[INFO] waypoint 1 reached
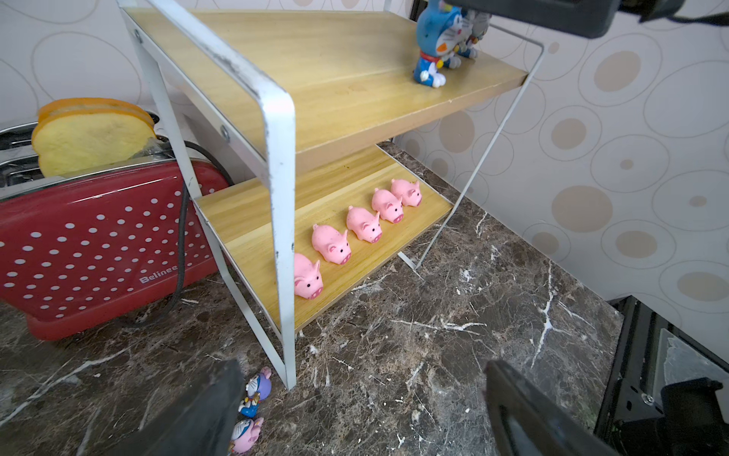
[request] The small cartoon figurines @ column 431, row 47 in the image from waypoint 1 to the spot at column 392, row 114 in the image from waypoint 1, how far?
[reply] 59 mm
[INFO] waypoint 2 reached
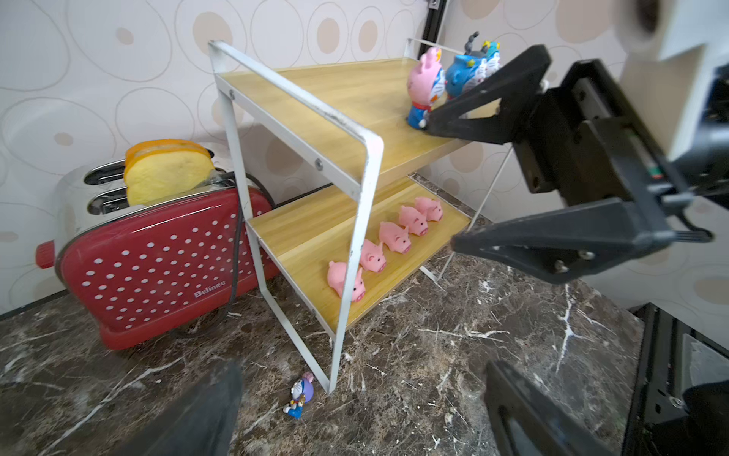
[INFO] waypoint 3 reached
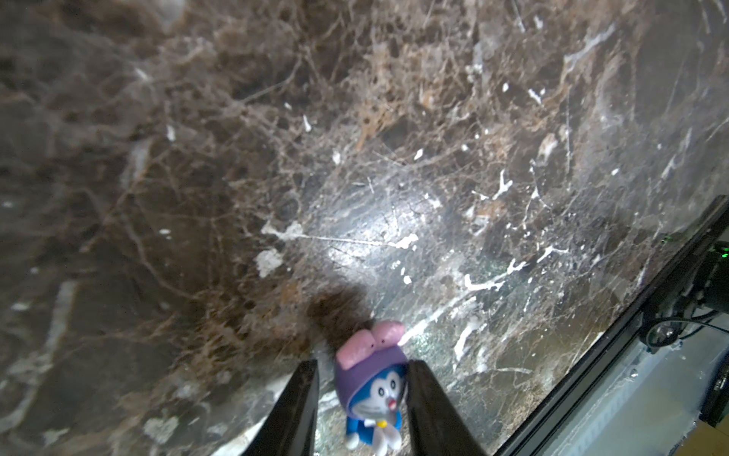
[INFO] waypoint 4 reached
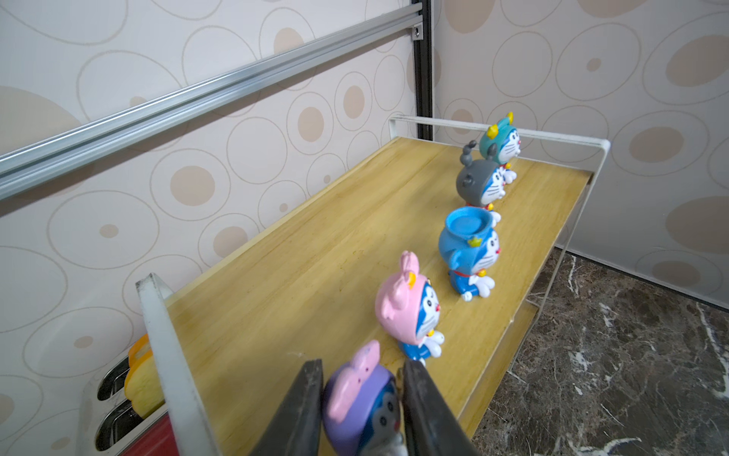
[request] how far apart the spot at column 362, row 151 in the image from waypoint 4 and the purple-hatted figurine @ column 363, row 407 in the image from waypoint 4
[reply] Roughly 563 mm.
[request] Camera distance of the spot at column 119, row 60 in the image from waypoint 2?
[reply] Maybe 347 mm.
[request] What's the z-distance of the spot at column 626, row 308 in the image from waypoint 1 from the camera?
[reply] The camera is 534 mm from the spot at column 626, row 308 in the image from waypoint 1.
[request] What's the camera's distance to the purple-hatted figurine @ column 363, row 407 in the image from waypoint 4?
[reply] 78 mm or so.
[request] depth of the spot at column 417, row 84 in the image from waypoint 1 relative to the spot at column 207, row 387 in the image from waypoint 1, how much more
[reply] Depth difference is 105 mm.
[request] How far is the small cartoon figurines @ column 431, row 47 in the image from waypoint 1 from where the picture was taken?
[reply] The small cartoon figurines @ column 431, row 47 in the image from waypoint 1 sits about 164 mm away.
